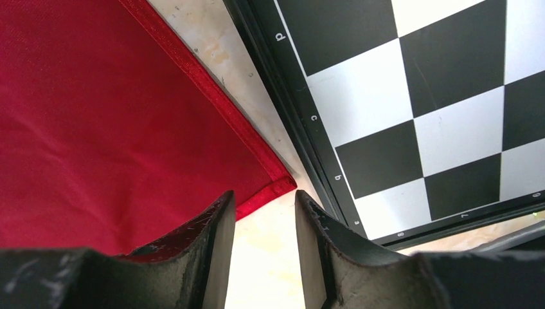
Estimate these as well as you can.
Give the pixel coordinates of the red napkin. Format: JSON
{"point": [116, 116]}
The spot at pixel 454,45 is how far from the camera? (Unit: meters) Format: JSON
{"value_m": 0.101}
How far away from the viewer does the black-and-white chequered mat near 418,96 sit? (Unit: meters) Format: JSON
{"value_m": 0.112}
